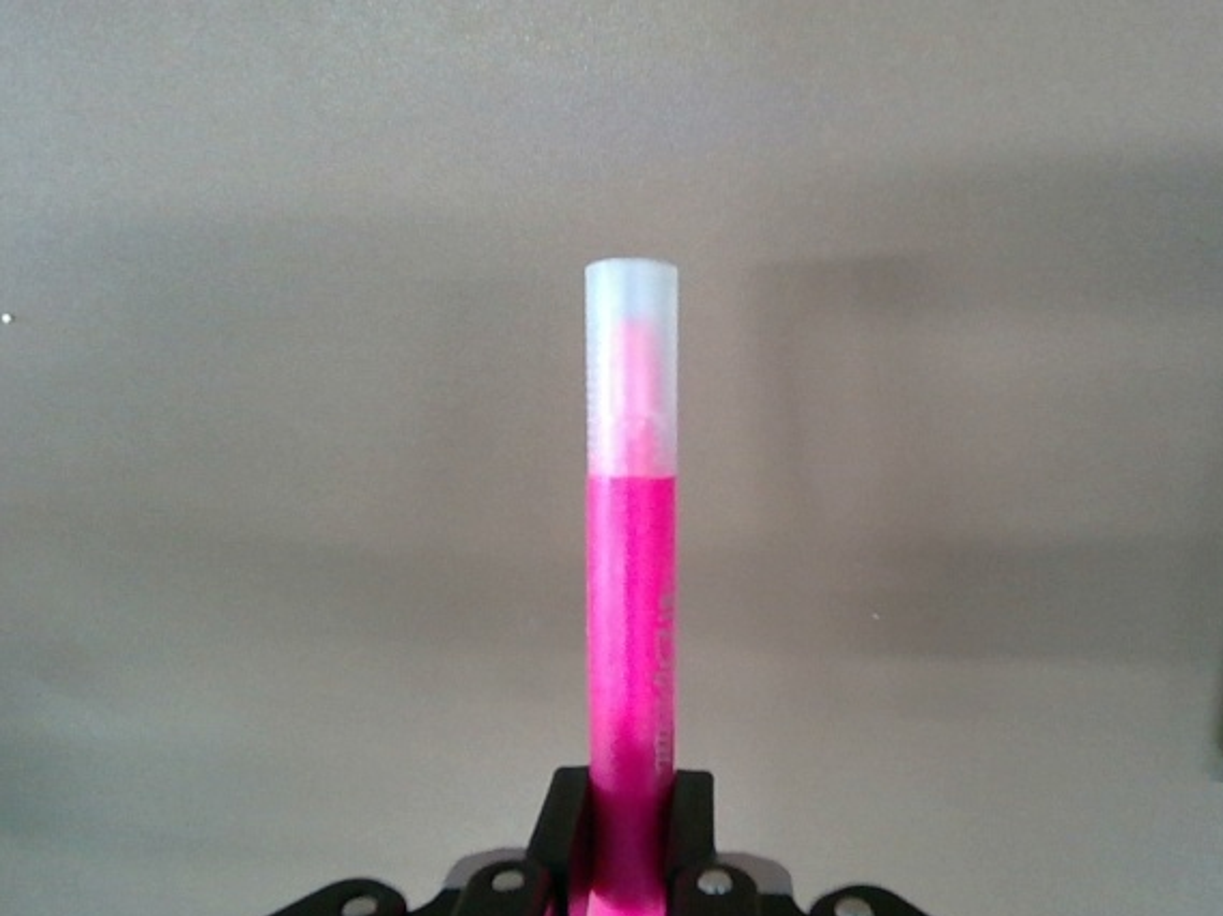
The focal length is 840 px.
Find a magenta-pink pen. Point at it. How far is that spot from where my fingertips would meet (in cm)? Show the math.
Where the fingertips would meet: at (638, 822), depth ≈ 16.4 cm
Magenta-pink pen: at (632, 291), depth ≈ 13.5 cm
Ahead = object depth − fingertip depth = 13.5 − 16.4 = -2.9 cm
Right of the fingertips ≈ 0.1 cm
Down from the fingertips ≈ -9.7 cm
Total distance = √(ahead² + right² + down²) = √((-2.9)² + 0.1² + (-9.7)²) = 10.1 cm
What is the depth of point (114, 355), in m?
0.243
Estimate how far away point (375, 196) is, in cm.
21.0
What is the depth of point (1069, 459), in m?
0.213
